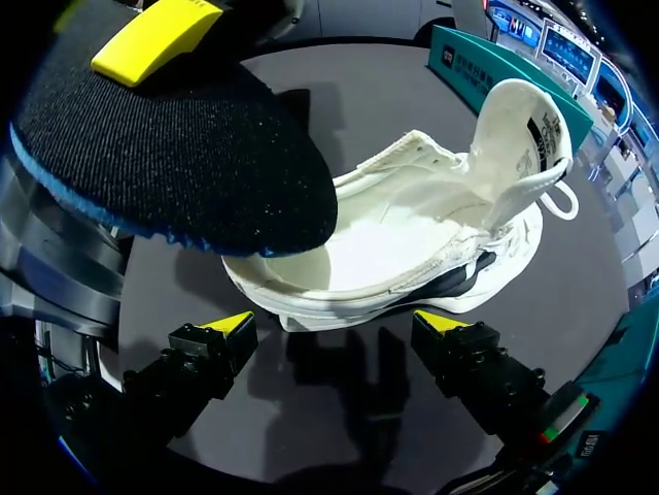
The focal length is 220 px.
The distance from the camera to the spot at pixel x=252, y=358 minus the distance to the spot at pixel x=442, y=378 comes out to 9.8 centimetres.
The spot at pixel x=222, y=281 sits 20.1 centimetres from the camera.
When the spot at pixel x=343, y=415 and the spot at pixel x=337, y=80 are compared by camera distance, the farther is the spot at pixel x=337, y=80.
